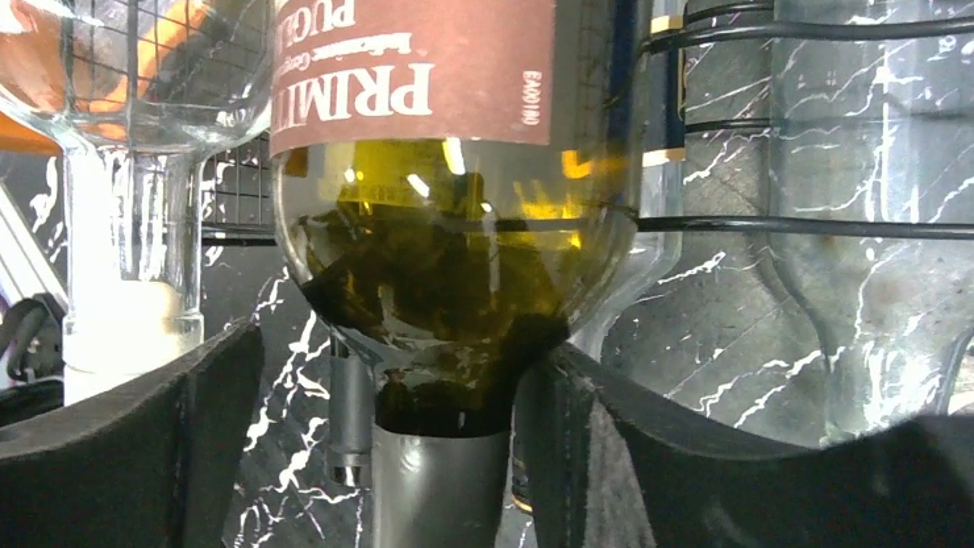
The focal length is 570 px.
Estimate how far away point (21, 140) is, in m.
0.323
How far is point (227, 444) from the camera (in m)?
0.125
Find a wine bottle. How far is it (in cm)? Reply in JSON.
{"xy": [456, 137], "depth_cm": 9.1}
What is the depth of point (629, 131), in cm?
10.4
